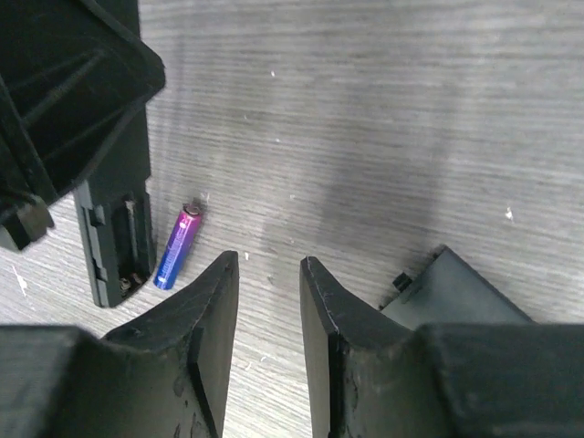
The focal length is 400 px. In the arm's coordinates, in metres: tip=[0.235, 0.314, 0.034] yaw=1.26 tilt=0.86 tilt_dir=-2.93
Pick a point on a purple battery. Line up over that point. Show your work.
Purple battery: at (189, 219)
Spot straight below the gripper: (292, 254)
Offset right in the image ≈ -0.050 m
Offset up in the image ≈ 0.011 m
Image right, in the arm's axes = (cos(yaw), sin(yaw)) = (cos(1.26), sin(1.26)) = (0.306, 0.952)
Image up, in the arm's axes = (-sin(yaw), cos(yaw)) = (-0.952, 0.306)
Move = offset right × image right + offset up × image up = -0.050 × (0.306, 0.952) + 0.011 × (-0.952, 0.306) = (-0.026, -0.044) m
New position = tip + move = (0.235, 0.314) + (-0.026, -0.044) = (0.209, 0.270) m
Distance to move = √((-0.026)² + (-0.044)²) = 0.051 m
Lined up already (within 0.02 m)? 0.051 ≥ 0.02, so no
